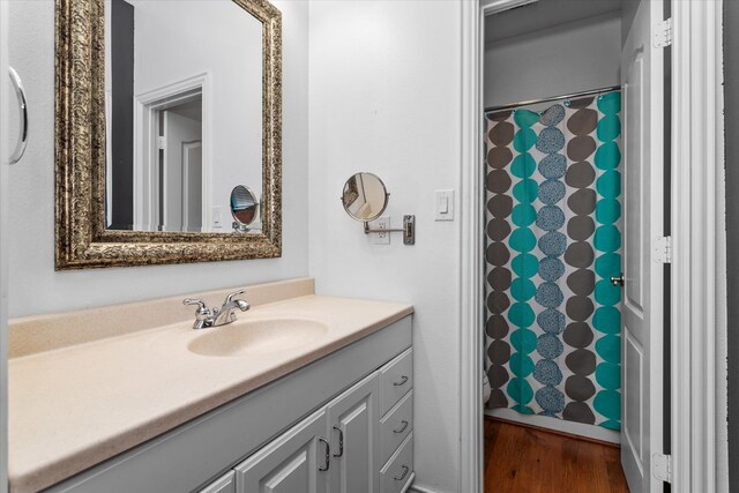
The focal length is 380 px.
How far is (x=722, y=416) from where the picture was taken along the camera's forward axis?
1.17 m

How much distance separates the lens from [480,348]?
1506 mm

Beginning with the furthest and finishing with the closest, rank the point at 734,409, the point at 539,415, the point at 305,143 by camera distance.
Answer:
the point at 539,415
the point at 305,143
the point at 734,409

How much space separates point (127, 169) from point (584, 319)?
2206 millimetres

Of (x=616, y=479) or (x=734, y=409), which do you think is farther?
(x=616, y=479)

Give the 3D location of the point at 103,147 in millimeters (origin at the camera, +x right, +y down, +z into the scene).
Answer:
(-715, -267, 1023)

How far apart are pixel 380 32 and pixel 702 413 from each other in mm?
1784

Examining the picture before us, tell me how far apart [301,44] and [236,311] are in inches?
48.8

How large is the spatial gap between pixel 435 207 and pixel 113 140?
1077 mm

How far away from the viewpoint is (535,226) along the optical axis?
7.21 feet

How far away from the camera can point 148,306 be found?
110cm

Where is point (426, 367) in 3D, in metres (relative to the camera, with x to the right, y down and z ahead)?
(0.23, 0.49, 1.53)

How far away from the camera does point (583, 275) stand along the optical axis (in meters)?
2.08

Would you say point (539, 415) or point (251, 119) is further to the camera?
point (539, 415)

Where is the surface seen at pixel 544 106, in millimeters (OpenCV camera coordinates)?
(1005, -803, 2188)

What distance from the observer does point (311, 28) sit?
179cm

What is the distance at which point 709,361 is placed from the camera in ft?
3.82

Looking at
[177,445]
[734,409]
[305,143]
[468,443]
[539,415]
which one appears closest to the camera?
[177,445]

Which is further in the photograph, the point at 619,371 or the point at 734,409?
the point at 619,371

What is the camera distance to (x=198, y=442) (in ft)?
2.17

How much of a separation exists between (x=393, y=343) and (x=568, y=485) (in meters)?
1.10

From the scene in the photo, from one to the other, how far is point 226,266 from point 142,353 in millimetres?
530

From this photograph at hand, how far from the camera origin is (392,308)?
4.73 feet
